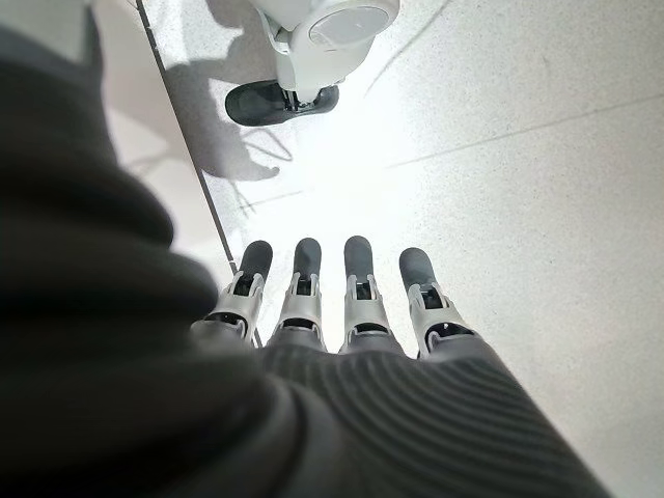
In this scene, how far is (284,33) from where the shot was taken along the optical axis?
248 millimetres

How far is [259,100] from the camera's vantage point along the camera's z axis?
0.463m

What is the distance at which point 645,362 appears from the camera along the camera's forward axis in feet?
1.973

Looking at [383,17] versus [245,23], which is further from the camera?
[245,23]

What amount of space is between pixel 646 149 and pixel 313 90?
58.2cm

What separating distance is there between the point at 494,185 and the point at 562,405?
490 millimetres

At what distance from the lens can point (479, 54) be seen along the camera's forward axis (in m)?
0.484

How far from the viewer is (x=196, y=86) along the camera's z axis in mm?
487

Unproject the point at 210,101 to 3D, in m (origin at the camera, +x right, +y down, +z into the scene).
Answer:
(-0.152, -0.241, 0.492)

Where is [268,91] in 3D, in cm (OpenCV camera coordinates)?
(-5.5, -23.9, 46.1)

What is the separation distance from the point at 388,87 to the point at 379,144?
3.43 inches

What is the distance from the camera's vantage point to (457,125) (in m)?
0.508

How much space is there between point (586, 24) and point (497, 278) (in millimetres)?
432

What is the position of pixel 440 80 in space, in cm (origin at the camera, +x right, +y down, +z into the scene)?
(21.6, -27.4, 49.2)

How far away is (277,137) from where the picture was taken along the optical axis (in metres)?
0.507

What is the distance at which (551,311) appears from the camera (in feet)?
1.912

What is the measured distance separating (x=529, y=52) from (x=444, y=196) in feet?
0.831

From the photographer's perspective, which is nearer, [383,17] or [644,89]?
[383,17]

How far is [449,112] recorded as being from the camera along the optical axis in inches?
19.80

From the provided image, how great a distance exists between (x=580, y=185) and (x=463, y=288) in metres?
0.261
